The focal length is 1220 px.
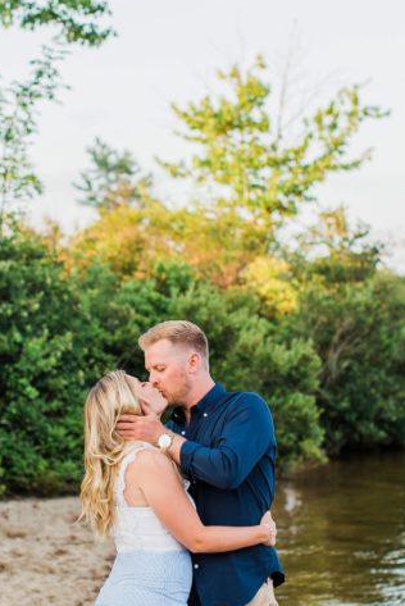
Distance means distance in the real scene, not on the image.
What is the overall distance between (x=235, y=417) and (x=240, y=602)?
0.73 metres

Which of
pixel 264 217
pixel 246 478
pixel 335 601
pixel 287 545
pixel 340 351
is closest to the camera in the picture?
pixel 246 478

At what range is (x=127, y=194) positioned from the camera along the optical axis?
39.4 m

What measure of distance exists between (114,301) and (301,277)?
7813mm

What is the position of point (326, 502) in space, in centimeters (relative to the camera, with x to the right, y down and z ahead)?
(171, 276, 1689)

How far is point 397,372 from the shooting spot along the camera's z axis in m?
25.3

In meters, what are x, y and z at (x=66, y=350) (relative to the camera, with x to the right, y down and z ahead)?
(-1.74, 0.60, 15.46)

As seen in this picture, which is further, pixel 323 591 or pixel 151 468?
pixel 323 591

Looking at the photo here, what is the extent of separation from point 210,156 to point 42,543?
68.8 ft

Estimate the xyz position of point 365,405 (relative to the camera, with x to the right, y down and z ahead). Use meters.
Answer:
(3.20, 2.01, 24.00)

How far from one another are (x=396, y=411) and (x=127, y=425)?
20027mm

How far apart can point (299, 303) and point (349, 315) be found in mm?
1182

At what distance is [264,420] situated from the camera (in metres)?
4.77

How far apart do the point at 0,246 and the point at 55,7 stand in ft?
19.3

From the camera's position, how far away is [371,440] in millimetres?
25063

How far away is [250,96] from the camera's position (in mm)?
31967

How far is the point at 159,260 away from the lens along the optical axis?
18702 millimetres

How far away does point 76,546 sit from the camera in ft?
38.5

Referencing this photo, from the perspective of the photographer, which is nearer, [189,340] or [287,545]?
[189,340]

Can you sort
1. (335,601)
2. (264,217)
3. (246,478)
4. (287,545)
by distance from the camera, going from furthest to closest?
(264,217) → (287,545) → (335,601) → (246,478)

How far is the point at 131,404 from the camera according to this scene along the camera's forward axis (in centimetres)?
481

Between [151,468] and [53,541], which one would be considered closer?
[151,468]

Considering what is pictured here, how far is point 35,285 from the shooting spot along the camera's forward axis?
15.4 meters
